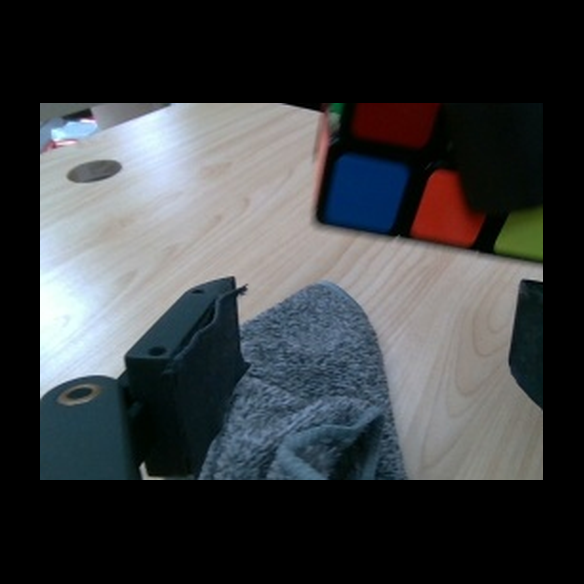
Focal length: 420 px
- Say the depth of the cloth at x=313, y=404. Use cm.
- 15.6 cm
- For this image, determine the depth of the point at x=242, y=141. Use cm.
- 45.5 cm
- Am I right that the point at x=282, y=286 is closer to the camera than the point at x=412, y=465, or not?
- no
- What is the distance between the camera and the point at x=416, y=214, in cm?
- 8.0 cm
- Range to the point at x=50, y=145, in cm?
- 191.4 cm
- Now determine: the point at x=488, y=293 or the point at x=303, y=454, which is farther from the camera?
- the point at x=488, y=293
